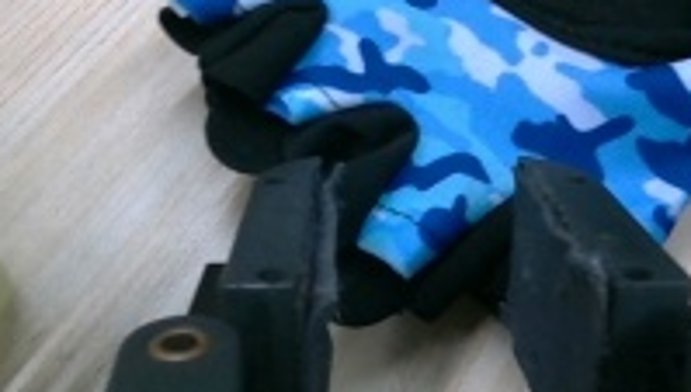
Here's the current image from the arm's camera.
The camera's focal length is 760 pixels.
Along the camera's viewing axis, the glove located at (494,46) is 132 mm out.
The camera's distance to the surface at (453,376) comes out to 123 mm.
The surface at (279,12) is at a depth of 129 mm.
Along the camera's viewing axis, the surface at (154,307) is 127 mm out.
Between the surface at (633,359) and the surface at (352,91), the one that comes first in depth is the surface at (633,359).
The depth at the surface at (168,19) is 133 mm.
